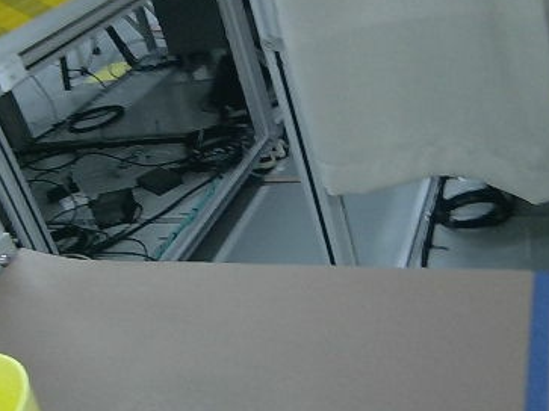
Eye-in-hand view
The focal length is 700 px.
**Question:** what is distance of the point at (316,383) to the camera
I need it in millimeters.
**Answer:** 384 millimeters

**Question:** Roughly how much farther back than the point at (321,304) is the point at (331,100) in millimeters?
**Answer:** 527 millimeters

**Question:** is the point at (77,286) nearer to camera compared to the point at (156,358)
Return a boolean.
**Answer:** false

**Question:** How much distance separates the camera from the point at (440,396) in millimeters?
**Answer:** 349 millimeters

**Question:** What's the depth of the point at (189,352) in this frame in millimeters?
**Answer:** 435 millimeters

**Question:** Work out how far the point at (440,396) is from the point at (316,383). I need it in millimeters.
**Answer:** 68 millimeters

